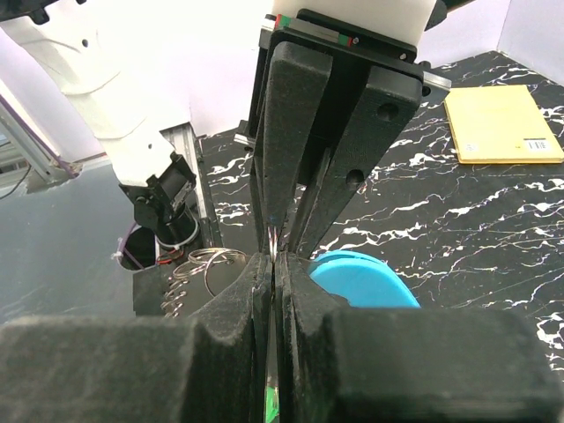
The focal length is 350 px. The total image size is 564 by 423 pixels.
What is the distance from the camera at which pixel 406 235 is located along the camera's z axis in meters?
0.485

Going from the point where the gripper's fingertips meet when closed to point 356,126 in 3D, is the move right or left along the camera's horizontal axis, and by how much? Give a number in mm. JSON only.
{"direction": "right", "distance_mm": 37}

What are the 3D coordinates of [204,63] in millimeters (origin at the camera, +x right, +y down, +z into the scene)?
(-153, -296, 677)

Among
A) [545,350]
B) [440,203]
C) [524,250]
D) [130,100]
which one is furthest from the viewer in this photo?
[440,203]

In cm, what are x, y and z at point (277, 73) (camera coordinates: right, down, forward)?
(-0.2, -5.1, 12.5)

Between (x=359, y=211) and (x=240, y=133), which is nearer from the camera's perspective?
(x=240, y=133)

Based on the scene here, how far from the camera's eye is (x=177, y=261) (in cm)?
51.2

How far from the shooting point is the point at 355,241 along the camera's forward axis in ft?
1.611

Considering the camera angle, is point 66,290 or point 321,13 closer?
point 321,13

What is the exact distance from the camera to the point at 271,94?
13.1cm

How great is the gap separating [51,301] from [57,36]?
376 mm

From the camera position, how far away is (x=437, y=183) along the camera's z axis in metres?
0.541

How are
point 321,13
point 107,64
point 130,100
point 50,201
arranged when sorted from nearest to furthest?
point 321,13
point 107,64
point 130,100
point 50,201

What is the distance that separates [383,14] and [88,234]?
0.603 meters

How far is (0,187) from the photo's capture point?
72.2 cm

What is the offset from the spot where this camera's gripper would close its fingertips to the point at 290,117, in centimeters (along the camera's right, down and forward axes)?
(1.1, -5.5, -1.3)

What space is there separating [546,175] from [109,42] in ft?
2.472

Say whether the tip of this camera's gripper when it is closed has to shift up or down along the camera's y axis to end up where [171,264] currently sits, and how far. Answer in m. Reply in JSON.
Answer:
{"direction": "down", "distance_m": 0.057}

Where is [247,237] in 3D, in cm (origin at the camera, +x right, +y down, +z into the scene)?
(-5.4, 3.4, 52.8)

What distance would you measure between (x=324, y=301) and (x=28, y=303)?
0.580m

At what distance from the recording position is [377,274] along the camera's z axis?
0.155 meters

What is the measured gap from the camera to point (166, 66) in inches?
26.13

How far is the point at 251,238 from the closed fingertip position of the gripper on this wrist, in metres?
0.378

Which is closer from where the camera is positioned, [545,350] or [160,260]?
[545,350]

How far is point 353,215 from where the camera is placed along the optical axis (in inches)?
20.64

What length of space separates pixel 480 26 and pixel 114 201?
856 mm

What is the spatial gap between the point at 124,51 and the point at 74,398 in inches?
28.62
